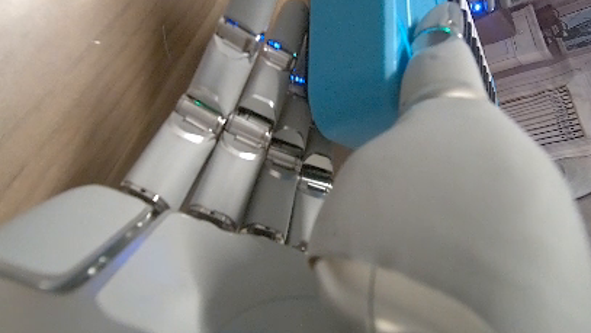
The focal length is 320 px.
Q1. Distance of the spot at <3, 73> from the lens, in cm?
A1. 14.4 cm

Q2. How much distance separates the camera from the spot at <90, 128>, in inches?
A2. 6.7 in

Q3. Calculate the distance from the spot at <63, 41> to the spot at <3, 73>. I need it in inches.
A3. 1.1 in

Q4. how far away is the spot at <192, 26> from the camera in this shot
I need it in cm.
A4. 21.8 cm

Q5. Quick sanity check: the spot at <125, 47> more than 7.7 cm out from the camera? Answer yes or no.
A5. Yes

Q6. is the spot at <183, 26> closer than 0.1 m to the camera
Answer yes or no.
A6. No

